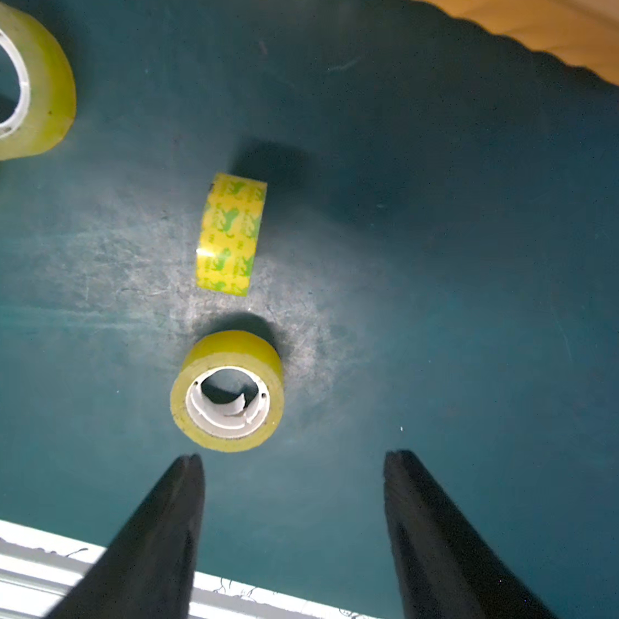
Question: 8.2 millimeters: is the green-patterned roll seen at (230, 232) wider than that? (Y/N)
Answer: Y

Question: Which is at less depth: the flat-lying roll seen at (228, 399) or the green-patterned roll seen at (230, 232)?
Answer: the green-patterned roll

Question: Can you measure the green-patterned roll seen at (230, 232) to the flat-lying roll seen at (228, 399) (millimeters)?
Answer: around 87 millimeters

